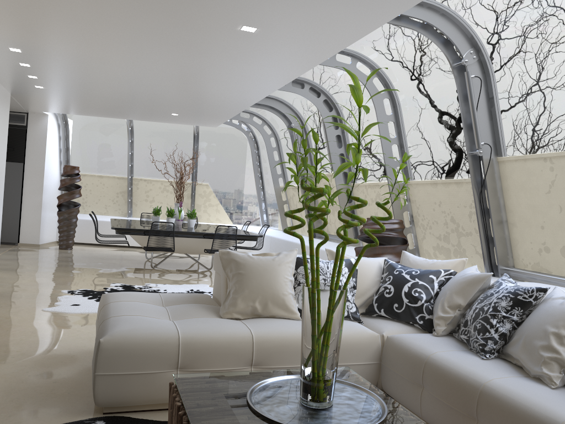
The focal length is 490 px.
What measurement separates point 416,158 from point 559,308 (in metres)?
3.73

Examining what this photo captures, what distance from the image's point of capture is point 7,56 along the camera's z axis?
616 centimetres

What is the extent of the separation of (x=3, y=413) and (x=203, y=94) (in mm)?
5594

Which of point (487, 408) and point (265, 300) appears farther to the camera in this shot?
point (265, 300)

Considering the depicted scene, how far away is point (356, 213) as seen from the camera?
25.9ft

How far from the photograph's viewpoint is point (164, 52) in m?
5.47

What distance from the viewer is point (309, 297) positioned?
211cm

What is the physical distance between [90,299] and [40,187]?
19.6ft

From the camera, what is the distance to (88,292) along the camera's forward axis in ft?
20.4

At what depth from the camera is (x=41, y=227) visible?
10.8 meters

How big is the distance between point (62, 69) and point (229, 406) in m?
5.97

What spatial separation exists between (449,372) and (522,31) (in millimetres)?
3092

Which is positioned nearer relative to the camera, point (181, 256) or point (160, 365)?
point (160, 365)

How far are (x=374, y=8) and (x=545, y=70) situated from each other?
1604mm

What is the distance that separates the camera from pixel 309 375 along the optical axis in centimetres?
211

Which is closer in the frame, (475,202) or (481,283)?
(481,283)

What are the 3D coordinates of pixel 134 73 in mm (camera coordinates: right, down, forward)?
(-1962, -1844, 6504)

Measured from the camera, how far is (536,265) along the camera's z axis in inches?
183

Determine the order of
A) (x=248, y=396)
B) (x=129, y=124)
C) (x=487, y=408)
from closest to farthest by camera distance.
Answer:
(x=248, y=396) → (x=487, y=408) → (x=129, y=124)

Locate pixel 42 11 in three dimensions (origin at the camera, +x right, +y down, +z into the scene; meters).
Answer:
(-2.21, -1.84, 4.51)

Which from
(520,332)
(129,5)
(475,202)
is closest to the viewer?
(520,332)

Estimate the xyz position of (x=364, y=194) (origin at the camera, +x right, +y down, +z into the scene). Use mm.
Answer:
(1256, -265, 7452)

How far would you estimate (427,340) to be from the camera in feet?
10.4
